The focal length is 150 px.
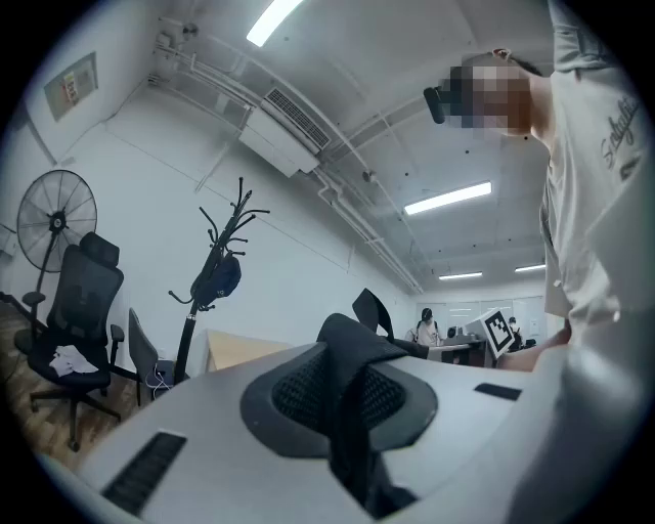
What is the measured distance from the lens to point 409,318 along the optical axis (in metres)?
4.67

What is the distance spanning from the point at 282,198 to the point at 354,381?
92.89 inches

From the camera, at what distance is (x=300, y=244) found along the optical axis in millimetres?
2215

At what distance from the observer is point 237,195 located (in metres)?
1.64

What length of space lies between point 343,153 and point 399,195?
54.52 inches

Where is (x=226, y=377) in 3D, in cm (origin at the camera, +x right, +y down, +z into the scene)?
(-5.0, 5.6, 5.7)

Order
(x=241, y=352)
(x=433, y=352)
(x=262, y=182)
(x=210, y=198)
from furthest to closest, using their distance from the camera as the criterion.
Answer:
(x=262, y=182)
(x=210, y=198)
(x=241, y=352)
(x=433, y=352)

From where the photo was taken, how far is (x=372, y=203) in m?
2.61

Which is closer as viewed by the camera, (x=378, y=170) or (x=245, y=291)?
(x=245, y=291)

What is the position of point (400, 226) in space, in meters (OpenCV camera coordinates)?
(1.749, -0.890, 3.518)

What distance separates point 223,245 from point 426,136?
2.74 m

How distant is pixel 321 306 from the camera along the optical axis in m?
2.31

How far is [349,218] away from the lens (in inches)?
96.22

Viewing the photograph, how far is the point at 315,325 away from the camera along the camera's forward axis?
2.17 meters

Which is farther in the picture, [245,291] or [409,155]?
[409,155]

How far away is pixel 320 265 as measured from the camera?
2434mm

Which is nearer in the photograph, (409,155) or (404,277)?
(409,155)

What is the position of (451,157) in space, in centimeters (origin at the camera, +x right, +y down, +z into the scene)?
(189.6, -164.0, 172.3)

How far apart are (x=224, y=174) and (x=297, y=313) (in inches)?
79.81

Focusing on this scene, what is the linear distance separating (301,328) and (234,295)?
981mm

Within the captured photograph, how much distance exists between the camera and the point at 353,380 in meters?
0.07

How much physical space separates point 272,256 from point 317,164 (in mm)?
1293

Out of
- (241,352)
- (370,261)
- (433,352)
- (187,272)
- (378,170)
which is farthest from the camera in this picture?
(370,261)
